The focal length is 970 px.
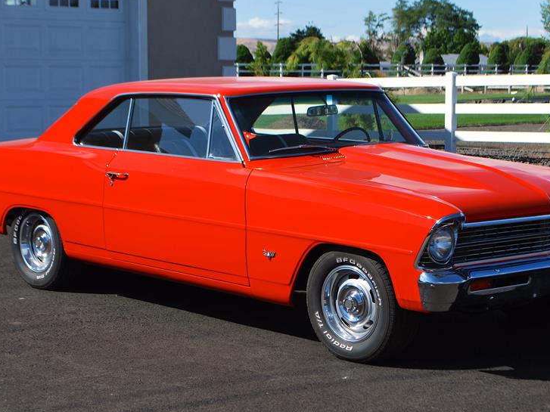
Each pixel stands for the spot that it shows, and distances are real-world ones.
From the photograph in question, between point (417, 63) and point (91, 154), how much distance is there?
69.3 meters

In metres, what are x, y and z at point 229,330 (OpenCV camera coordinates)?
(-0.29, 0.80, 6.19)

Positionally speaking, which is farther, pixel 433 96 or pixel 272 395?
pixel 433 96

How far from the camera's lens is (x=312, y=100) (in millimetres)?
6522

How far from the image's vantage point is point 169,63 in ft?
47.2

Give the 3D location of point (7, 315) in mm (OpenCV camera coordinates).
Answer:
(-1822, 746, 6588)

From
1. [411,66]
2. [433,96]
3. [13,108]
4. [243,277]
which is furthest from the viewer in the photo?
[411,66]

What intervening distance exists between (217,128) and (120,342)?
148 cm

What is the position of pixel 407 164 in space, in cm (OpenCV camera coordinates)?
(80, -25, 585)

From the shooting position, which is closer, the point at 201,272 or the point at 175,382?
the point at 175,382

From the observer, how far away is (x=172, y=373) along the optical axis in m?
5.26

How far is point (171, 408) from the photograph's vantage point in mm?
4699

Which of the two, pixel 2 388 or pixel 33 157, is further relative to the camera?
pixel 33 157

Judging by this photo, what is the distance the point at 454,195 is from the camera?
5.13 meters

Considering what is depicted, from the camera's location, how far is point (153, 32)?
14192 mm

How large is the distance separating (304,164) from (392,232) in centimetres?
110

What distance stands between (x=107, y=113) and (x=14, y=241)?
1358mm

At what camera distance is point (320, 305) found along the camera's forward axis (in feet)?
18.1

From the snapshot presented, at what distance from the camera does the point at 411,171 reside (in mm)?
5692

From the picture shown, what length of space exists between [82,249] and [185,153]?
119 cm

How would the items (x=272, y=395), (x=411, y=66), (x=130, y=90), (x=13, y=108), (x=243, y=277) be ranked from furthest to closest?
(x=411, y=66) > (x=13, y=108) > (x=130, y=90) > (x=243, y=277) > (x=272, y=395)

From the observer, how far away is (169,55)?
1437cm

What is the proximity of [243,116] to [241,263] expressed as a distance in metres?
0.98
